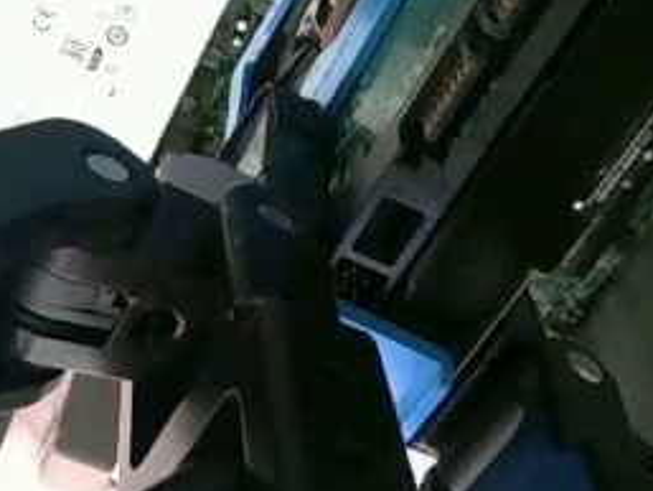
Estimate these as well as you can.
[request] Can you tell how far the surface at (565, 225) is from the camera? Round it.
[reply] ~5 inches
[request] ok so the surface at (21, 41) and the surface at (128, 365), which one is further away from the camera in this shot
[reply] the surface at (21, 41)
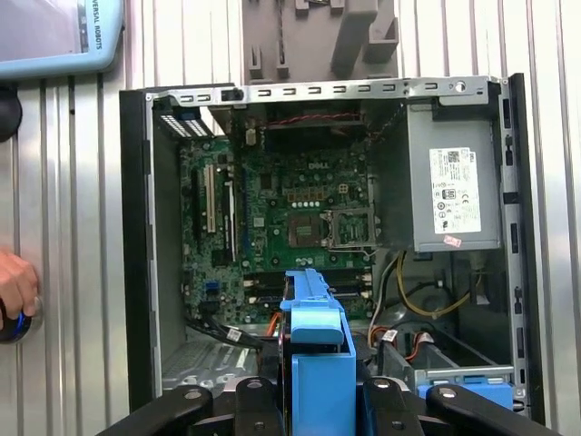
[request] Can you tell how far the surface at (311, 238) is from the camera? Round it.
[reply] ~18 inches
